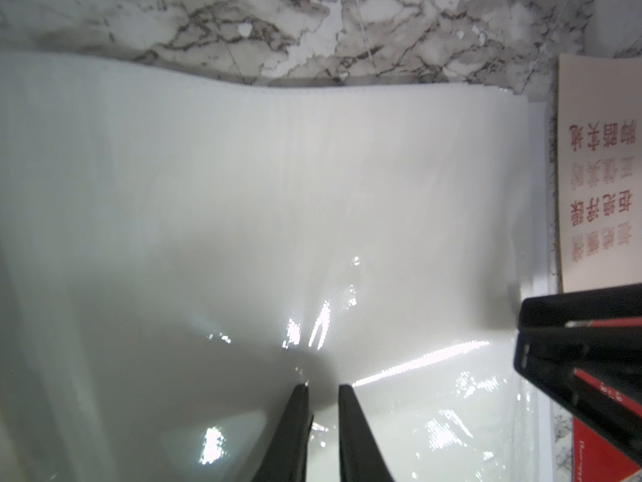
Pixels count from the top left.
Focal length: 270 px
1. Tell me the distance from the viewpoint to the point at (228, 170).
87 millimeters.
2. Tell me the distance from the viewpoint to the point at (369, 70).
109 millimeters.
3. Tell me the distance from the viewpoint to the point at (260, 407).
94 millimeters.
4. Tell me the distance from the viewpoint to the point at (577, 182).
162 millimeters.
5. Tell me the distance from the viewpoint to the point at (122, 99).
78 millimeters.
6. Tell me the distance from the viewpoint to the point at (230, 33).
90 millimeters.
